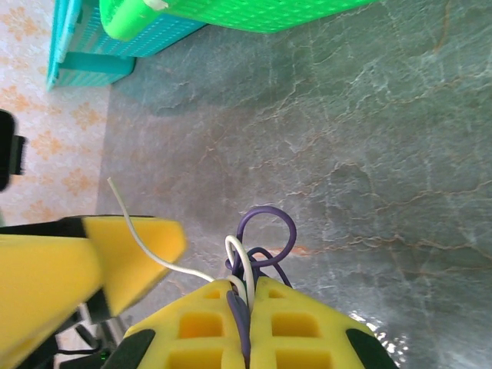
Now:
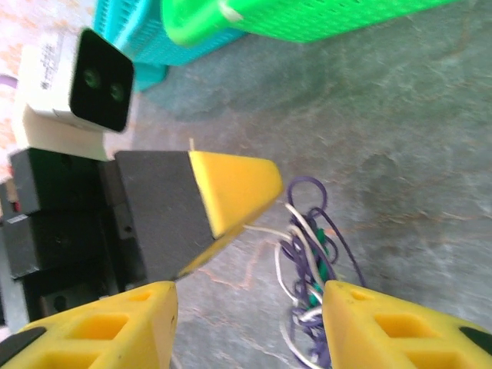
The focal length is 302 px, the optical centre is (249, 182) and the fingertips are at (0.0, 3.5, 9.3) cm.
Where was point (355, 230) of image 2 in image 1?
[325, 251]
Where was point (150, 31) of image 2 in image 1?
[97, 20]
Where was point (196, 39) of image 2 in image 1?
[127, 31]
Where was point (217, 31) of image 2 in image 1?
[149, 21]
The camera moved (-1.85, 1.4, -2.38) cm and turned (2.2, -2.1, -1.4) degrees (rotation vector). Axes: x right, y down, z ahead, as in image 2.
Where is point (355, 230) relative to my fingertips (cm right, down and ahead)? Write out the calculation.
In image 1: (325, 251)
Lens distortion: small
With the camera's turn undone = (325, 251) rotated by (-2.2, 2.1, 1.4) degrees = (336, 266)
Shift in y = 266 - 230 = 36 px
Pixels from centre = 266 - 182 = 84 px
Depth = (focal length × move down - pixels from centre × move ahead) / shift = (302 × 1.4 - 84 × (-2.38)) / 36 = (422.8 - (-199.92)) / 36 = 622.72 / 36 = 17.3 cm
Right of the camera = (x - centre x) × depth / focal length = (355 - 249) × 17.3 / 302 = 6.1 cm
Down from the camera = (y - centre y) × depth / focal length = (230 - 182) × 17.3 / 302 = 2.7 cm
From the fingertips = (right, down, depth) - fingertips = (6.1, 2.7, 17.3) - (0.0, 3.5, 9.3) = (6.1, -0.8, 8.0) cm
Would the fingertips close on that exact spot? no
